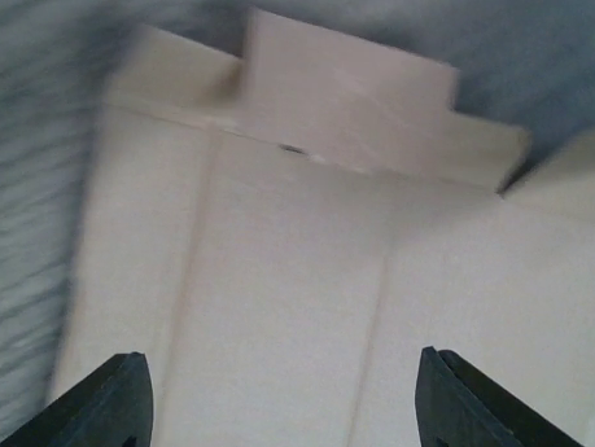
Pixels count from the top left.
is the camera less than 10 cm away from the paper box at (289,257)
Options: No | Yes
No
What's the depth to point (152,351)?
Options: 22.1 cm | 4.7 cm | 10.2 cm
22.1 cm
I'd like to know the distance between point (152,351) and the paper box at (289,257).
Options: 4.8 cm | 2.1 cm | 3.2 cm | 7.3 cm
7.3 cm
